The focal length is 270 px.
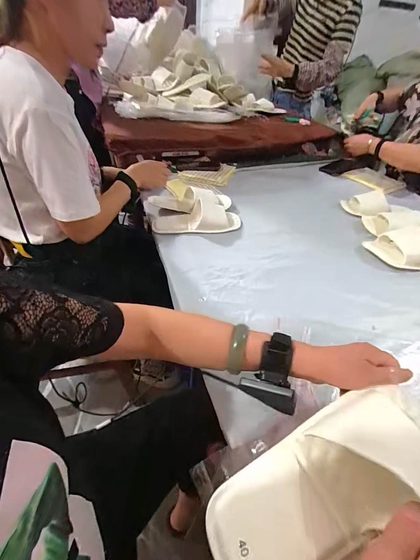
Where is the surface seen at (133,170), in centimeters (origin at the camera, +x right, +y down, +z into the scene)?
(-22.7, -32.6, 80.1)

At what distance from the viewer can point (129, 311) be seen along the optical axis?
350 mm

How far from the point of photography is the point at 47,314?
0.249 metres

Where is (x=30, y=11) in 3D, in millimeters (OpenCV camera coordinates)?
(-336, -503, 507)

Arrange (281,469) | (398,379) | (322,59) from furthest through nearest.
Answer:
(322,59)
(398,379)
(281,469)

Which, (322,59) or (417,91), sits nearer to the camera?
(417,91)

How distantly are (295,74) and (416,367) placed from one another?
5.182ft

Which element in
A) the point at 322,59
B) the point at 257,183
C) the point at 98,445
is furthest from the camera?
the point at 322,59

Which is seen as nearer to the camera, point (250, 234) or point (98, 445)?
point (98, 445)

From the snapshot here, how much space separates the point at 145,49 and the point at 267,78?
617 millimetres

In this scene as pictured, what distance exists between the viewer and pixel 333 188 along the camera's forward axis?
39.67 inches

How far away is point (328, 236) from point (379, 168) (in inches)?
26.42

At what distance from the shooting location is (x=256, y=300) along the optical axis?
1.797 feet

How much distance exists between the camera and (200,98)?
1.229m

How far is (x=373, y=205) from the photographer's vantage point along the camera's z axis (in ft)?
2.775

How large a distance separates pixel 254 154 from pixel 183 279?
818 mm

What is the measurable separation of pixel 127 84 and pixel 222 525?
66.57 inches

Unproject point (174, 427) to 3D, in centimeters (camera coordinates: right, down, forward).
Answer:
(-6.7, 27.8, 50.8)

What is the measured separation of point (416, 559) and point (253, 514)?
0.388ft

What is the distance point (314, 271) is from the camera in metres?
0.618

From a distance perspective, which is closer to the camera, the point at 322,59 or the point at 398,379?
the point at 398,379

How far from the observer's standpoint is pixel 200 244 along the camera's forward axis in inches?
27.00

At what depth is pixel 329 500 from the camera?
253mm
